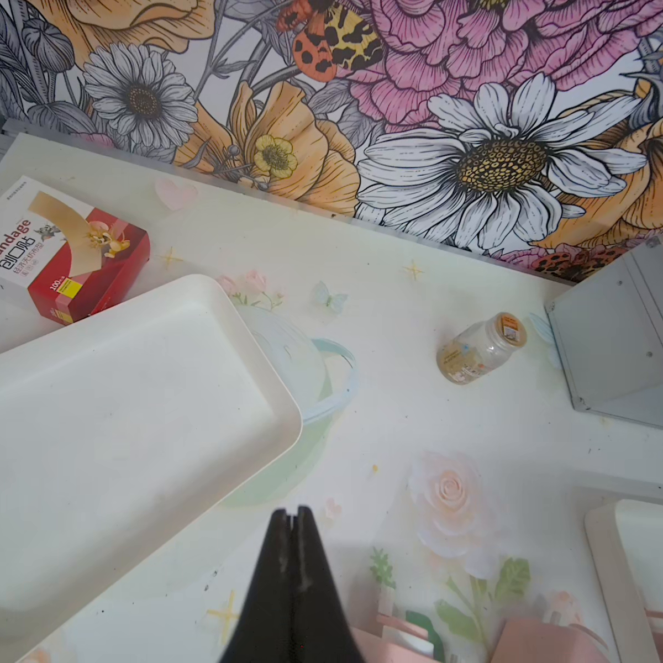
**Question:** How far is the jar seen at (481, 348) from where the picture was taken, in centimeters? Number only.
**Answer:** 40.9

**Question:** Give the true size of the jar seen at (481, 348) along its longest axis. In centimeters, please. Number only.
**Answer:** 10.2

